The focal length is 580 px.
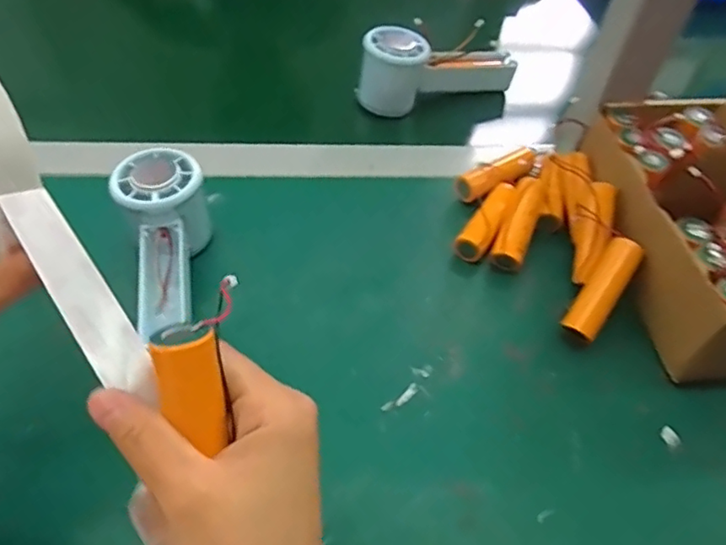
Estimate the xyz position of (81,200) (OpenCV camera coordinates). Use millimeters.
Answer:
(-230, -59, 473)

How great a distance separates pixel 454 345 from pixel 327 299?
9.3 centimetres

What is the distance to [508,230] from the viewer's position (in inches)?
16.13

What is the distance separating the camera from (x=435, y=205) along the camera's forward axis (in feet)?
1.503

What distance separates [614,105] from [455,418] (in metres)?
0.262

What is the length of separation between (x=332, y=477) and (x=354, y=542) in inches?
1.39

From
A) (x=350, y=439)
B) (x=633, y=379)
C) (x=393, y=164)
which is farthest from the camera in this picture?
(x=393, y=164)

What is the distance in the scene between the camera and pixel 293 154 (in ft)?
1.589

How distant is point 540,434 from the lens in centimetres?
34.7

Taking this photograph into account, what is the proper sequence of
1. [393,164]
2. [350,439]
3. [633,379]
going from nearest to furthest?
[350,439]
[633,379]
[393,164]

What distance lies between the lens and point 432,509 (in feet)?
1.031

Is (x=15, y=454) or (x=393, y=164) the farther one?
(x=393, y=164)

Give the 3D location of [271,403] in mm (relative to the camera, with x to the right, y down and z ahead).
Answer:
(-32, 46, 204)

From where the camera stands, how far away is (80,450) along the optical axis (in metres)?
0.357

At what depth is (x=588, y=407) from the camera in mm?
361

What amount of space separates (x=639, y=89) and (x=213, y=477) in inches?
15.99

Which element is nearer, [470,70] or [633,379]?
[633,379]

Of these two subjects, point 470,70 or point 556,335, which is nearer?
point 556,335

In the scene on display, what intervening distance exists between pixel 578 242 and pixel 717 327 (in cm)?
11.0

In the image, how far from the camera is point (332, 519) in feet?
1.009

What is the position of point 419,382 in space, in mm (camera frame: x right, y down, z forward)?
(35, 69, 360)

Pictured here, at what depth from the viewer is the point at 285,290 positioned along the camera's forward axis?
0.408 m

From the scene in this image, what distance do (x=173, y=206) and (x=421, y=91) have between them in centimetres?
26.8
